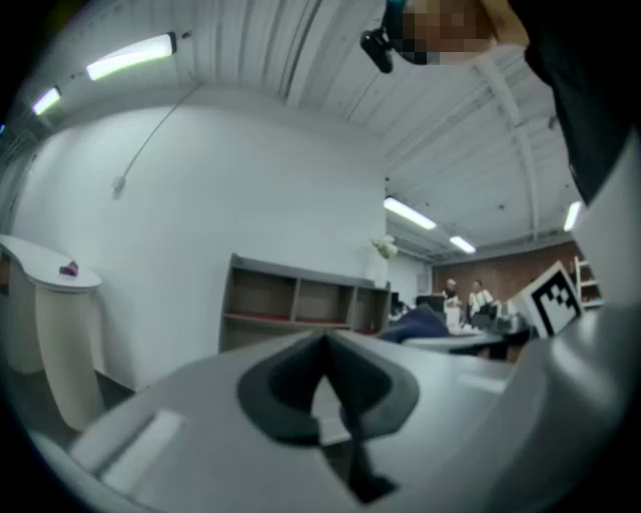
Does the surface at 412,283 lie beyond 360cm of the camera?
Yes.

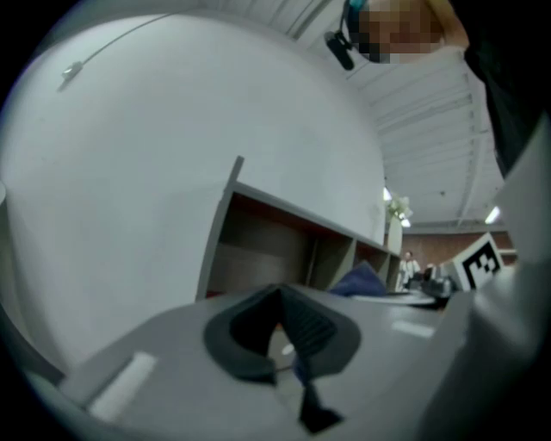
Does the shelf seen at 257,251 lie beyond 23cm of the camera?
Yes.

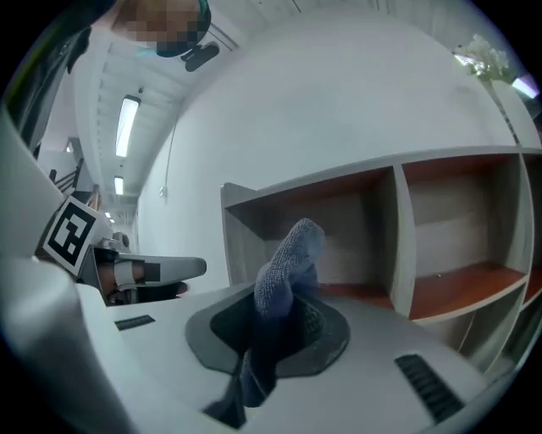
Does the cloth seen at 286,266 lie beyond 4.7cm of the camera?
Yes.

